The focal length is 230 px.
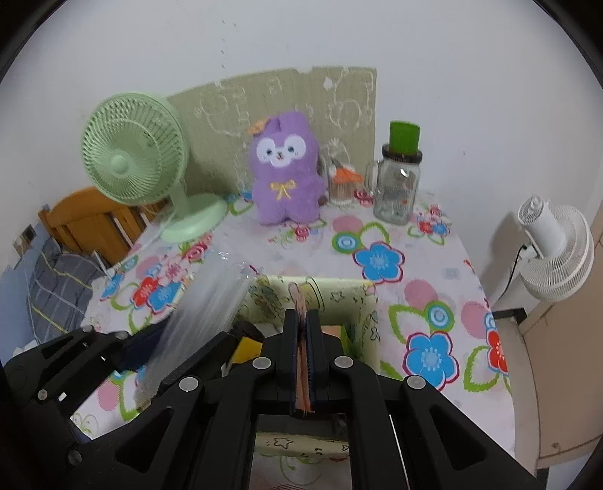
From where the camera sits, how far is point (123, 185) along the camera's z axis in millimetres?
290

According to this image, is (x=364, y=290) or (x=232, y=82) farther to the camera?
(x=232, y=82)

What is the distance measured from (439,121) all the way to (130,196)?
0.625 metres

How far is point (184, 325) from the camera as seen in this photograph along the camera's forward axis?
0.417 feet

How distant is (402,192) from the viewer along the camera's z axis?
0.359m

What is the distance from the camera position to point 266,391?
0.069 m

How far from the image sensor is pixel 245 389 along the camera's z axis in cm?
6.5

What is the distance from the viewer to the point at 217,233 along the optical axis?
0.444 meters

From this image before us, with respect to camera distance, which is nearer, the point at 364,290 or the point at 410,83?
the point at 364,290

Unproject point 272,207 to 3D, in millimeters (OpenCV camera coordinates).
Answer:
(-50, -92, 411)

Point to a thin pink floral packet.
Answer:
(302, 302)

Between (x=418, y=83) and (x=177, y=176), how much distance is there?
0.491 metres

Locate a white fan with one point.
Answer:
[554,249]

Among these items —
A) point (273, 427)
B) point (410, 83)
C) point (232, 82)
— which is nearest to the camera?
point (273, 427)

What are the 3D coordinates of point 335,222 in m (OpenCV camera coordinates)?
(0.068, -0.066, 0.429)

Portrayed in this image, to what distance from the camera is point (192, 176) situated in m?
0.528

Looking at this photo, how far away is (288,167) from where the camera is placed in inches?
15.15

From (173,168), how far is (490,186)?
2.359ft

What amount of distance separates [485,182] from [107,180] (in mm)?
833

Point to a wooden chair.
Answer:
(91, 222)
